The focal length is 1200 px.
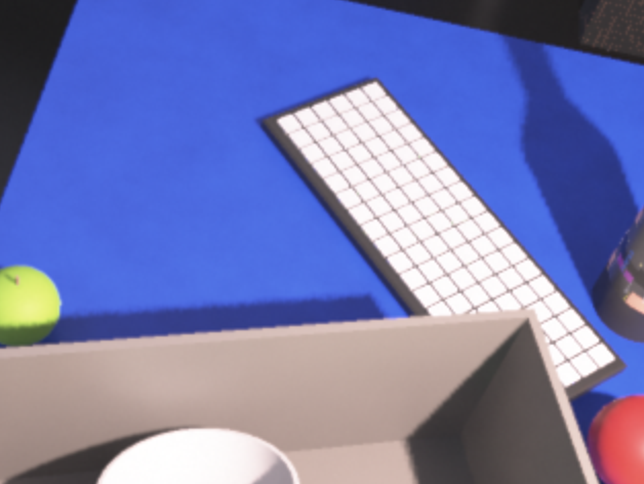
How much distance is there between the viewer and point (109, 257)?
97.5 centimetres

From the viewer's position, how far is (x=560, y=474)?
76.6 centimetres

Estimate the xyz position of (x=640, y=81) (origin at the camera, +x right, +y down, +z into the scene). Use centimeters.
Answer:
(31.9, -16.1, 121.9)

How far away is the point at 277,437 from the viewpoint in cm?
87.2

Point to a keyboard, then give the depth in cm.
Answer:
(427,224), 103.4 cm

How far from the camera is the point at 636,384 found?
0.994 meters

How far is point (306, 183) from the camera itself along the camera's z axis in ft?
3.457

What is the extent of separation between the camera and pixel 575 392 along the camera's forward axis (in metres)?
0.961

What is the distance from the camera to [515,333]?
2.673ft

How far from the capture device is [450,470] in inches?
35.84

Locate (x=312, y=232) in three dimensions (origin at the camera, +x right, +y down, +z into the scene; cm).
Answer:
(-0.8, -0.8, 102.8)
